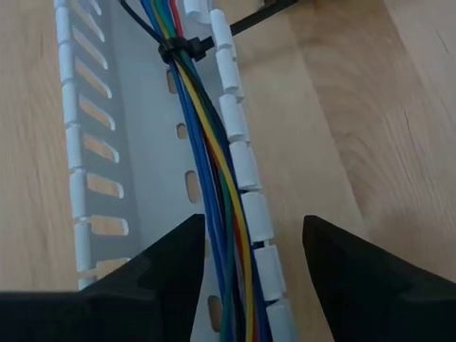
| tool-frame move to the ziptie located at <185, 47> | 1.1 in left, 2.4 in up and 1.3 in forward |
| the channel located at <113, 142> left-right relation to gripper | left |
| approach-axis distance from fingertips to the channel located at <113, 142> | 0.9 in |
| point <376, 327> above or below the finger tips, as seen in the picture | below |
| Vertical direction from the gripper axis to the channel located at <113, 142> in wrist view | up |
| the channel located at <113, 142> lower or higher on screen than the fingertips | higher |
